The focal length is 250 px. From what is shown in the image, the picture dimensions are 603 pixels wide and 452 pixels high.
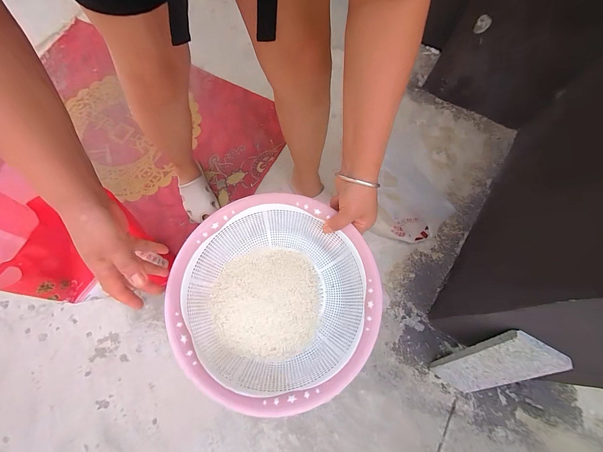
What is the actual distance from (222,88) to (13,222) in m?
0.801

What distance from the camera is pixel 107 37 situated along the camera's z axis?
0.422m

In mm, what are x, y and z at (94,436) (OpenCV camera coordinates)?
(-521, 530, 636)

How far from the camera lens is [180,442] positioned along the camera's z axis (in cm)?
64.1

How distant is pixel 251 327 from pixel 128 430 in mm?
562

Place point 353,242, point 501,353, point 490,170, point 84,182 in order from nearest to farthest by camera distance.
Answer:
point 84,182 < point 353,242 < point 501,353 < point 490,170

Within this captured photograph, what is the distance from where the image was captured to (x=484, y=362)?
599 millimetres

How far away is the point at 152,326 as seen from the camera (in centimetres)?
74.2

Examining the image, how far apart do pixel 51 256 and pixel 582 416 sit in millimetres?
1358

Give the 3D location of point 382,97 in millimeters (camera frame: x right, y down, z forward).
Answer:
(97, -154, 302)

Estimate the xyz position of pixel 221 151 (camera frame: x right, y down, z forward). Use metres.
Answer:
(-0.297, -0.276, 0.938)

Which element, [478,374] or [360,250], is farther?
[478,374]

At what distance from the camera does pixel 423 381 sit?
723mm

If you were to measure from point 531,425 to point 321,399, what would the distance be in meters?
0.805

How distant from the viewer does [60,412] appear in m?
0.655

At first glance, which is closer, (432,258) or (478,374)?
(478,374)

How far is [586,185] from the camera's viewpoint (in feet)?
1.910

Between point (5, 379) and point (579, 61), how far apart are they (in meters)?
1.711

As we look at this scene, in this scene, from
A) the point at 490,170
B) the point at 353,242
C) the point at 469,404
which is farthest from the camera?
the point at 490,170

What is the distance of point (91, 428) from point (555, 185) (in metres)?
1.367

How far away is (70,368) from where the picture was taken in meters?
0.688

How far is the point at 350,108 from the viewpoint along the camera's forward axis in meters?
0.336
